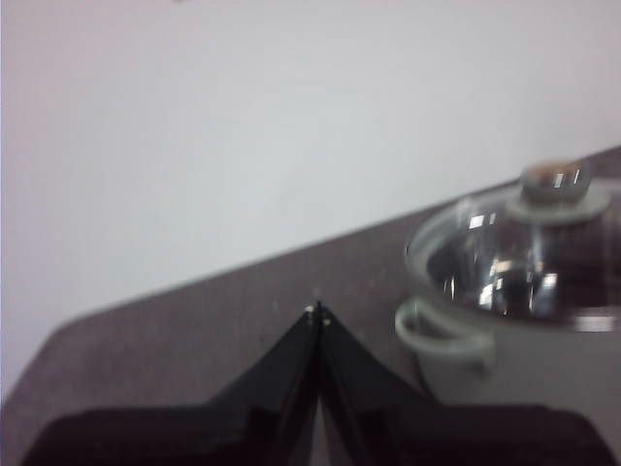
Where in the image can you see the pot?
(524,292)

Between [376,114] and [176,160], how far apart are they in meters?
0.361

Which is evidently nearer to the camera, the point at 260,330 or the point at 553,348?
the point at 553,348

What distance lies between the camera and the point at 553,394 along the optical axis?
269mm

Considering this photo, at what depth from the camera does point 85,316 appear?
0.789m

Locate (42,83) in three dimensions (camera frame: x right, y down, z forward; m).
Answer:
(-0.416, -0.226, 0.668)

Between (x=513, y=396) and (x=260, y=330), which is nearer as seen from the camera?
(x=513, y=396)

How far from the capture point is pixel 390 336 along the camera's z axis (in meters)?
0.516

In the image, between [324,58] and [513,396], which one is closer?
[513,396]

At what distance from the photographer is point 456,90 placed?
81.4cm

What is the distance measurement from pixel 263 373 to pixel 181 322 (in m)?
0.628

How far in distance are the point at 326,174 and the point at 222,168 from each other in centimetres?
18.7

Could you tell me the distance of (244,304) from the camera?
2.249 feet

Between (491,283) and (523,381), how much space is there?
0.592 feet

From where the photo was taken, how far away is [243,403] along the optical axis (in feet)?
0.258

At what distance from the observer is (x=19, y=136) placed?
68.4cm

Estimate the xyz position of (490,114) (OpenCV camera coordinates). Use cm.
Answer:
(32.9, -22.7, 84.3)

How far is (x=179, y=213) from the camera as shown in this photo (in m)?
0.775
